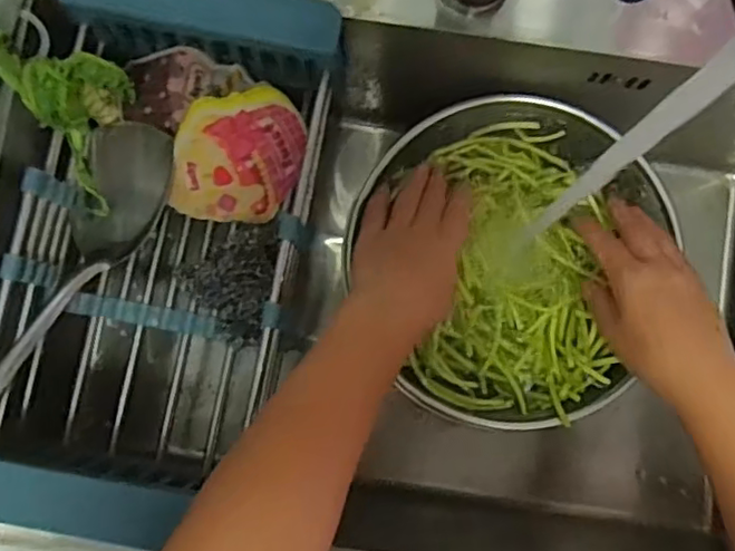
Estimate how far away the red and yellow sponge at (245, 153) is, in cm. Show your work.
Opposite edges: (258, 83), (257, 224)
True span: about 10.4 cm
Span in the image = sqrt((258 - 257)^2 + (224 - 83)^2) = 141 px
Focal length: about 690 px
Distance = focal length * true span / span in the image = 690 * 10.4 / 141 = 50.9 cm
